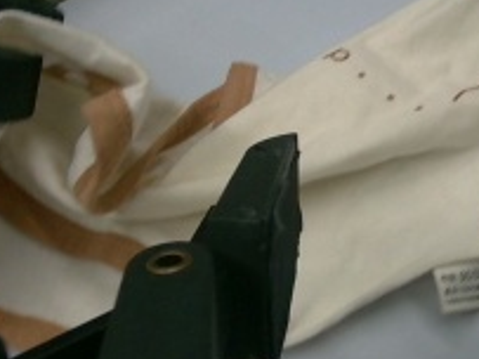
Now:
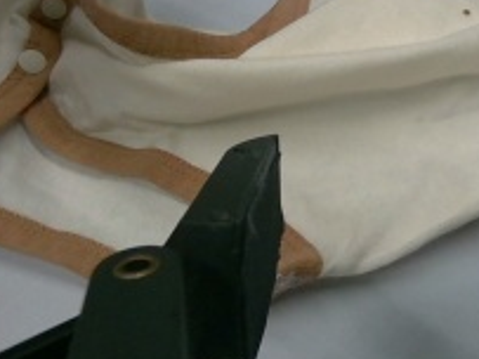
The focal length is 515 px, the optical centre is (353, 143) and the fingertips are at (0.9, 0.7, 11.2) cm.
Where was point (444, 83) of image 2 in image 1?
[371, 166]
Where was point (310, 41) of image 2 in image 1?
[250, 133]
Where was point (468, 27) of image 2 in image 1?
[392, 112]
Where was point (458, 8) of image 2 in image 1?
[383, 93]
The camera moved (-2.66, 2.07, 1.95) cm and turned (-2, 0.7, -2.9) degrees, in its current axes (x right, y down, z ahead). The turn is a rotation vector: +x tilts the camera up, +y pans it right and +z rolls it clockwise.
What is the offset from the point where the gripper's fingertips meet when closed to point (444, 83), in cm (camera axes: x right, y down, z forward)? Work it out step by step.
In image 1: (371, 166)
Lens distortion: small
Without the rotation = (371, 166) rotated by (2, -0.7, 2.9) degrees = (364, 149)
Shift in x = 364 - 444 = -80 px
Pixels from centre = 364 - 353 = 11 px
Depth = (focal length · move right - pixels from centre · move ahead) / shift = (515 · (-2.66) - 11 · 1.95) / (-80) = (-1369.9 - 21.45) / (-80) = -1391.35 / (-80) = 17.4 cm
Right of the camera = (x - centre x) · depth / focal length = (444 - 353) · 17.4 / 515 = 3.1 cm
Down from the camera = (y - centre y) · depth / focal length = (83 - 143) · 17.4 / 515 = -2.0 cm
Offset = (right, down, depth) - fingertips = (3.1, -2.0, 17.4) - (0.9, 0.7, 11.2) = (2.2, -2.7, 6.2) cm
Between the fingers? no
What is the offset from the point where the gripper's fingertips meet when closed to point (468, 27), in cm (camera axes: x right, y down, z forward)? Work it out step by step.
In image 1: (392, 112)
Lens distortion: small
Without the rotation = (392, 112) rotated by (2, -0.7, 2.9) degrees = (388, 96)
Shift in x = 388 - 468 = -80 px
Pixels from centre = 388 - 353 = 35 px
Depth = (focal length · move right - pixels from centre · move ahead) / shift = (515 · (-2.66) - 35 · 1.95) / (-80) = (-1369.9 - 68.25) / (-80) = -1438.15 / (-80) = 18.0 cm
Right of the camera = (x - centre x) · depth / focal length = (468 - 353) · 18.0 / 515 = 4.0 cm
Down from the camera = (y - centre y) · depth / focal length = (27 - 143) · 18.0 / 515 = -4.1 cm
Offset = (right, down, depth) - fingertips = (4.0, -4.1, 18.0) - (0.9, 0.7, 11.2) = (3.1, -4.8, 6.8) cm
Between the fingers? no
